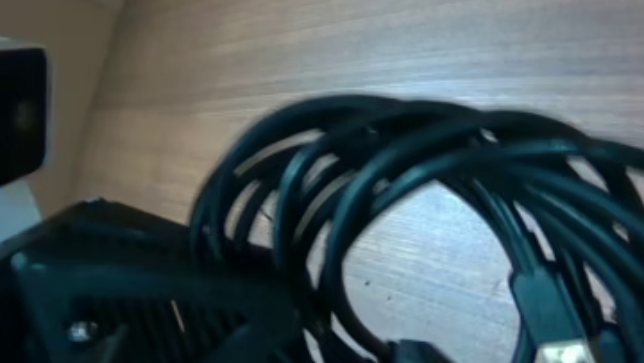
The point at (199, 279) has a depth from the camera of 6.0 inches.
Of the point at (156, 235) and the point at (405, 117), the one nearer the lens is the point at (405, 117).
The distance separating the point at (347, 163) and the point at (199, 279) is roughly 2.0 inches.
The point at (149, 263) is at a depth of 6.2 inches.
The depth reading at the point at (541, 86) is 15.7 inches.
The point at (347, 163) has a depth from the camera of 6.0 inches.
